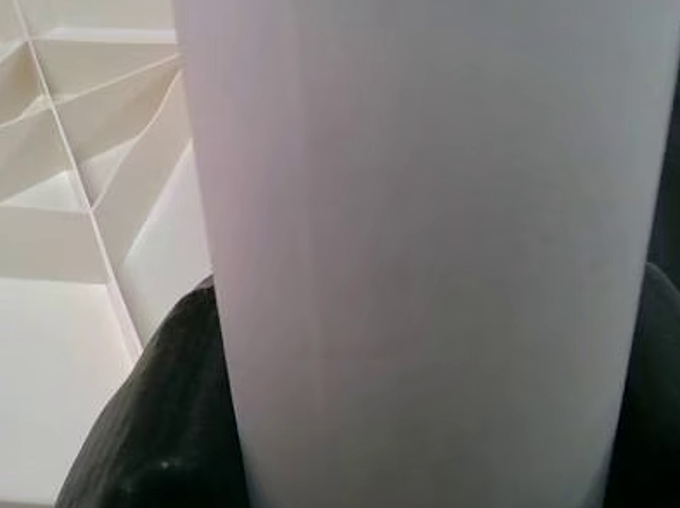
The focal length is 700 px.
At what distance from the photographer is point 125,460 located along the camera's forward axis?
5.7 centimetres

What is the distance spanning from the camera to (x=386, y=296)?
5.1 centimetres

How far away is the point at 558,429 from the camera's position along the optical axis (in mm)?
56

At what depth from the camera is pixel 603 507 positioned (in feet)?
0.206

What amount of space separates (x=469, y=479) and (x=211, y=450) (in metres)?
0.021

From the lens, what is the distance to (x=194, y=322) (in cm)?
7.1

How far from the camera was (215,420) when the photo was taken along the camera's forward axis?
0.060 meters

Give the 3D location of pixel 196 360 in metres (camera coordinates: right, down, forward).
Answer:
(-0.013, 0.010, 0.066)

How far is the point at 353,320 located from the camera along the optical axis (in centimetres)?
5.2

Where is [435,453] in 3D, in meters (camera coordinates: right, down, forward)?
(0.007, 0.015, 0.055)

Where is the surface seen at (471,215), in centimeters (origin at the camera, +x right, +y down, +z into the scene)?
(0.9, -0.3, 5.0)

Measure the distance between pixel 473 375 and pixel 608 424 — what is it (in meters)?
0.015

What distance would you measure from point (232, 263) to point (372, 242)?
0.012 metres

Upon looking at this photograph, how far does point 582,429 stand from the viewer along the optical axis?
57mm

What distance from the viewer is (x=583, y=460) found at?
5.8cm
